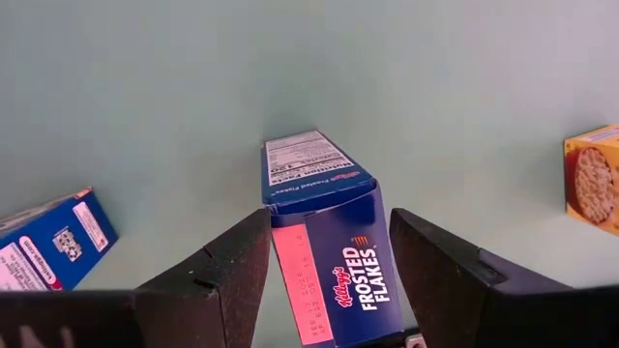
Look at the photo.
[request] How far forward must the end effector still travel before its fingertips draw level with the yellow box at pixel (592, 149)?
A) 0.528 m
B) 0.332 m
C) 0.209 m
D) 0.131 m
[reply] D)
